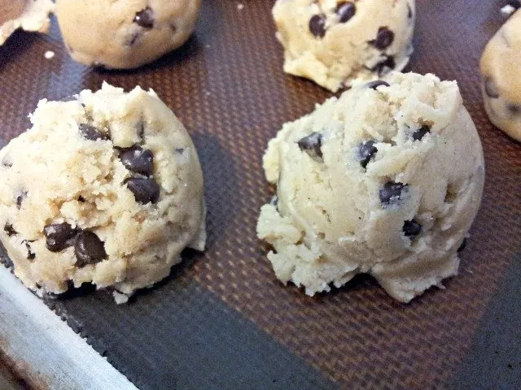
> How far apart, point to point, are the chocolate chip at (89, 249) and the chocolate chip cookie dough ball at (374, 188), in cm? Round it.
around 6cm
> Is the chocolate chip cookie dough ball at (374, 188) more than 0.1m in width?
nope
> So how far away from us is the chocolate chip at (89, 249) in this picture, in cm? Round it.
around 18cm
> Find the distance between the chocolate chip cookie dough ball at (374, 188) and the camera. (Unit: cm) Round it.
around 18cm
